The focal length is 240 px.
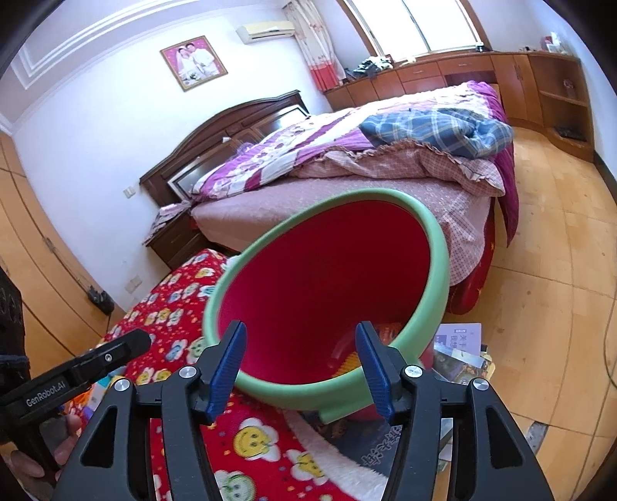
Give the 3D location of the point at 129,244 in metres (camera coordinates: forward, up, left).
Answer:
(1.710, 0.175, 1.550)

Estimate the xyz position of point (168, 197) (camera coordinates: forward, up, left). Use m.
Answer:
(1.854, 0.603, 1.219)

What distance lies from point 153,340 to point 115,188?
2025 millimetres

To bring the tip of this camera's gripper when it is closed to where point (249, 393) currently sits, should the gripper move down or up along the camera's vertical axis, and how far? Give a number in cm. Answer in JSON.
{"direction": "down", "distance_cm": 6.3}

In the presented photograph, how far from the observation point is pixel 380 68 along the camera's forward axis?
6.485 ft

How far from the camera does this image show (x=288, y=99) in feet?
7.850

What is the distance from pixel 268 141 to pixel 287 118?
0.747 meters

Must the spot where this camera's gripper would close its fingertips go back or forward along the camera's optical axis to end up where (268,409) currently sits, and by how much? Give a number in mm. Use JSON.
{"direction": "forward", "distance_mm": 41}

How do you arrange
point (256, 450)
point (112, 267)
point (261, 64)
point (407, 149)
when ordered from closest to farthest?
point (256, 450) < point (407, 149) < point (112, 267) < point (261, 64)

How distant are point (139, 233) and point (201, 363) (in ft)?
7.288

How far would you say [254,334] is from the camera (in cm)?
28.1

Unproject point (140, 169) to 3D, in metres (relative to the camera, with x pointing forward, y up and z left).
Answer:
(1.651, 0.842, 1.455)

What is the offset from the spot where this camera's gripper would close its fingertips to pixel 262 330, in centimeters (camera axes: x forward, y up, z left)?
(17.0, -5.1, 5.4)

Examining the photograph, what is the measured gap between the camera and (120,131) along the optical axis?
1422mm

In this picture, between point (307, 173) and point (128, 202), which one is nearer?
point (307, 173)

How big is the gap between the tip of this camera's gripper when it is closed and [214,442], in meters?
0.126

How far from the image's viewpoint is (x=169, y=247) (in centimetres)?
167.4

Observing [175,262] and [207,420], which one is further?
[175,262]

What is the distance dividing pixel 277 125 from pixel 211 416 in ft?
9.180

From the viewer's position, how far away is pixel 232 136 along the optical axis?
6.850 ft

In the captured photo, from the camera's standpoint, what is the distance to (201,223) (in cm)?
164.0

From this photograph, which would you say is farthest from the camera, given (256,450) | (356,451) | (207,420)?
(356,451)

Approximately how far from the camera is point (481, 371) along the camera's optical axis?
25.8 centimetres

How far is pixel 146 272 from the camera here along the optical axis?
6.075 ft

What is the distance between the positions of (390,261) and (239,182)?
1257 mm

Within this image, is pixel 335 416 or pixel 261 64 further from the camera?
pixel 261 64

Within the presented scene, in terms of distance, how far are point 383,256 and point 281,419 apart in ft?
0.727
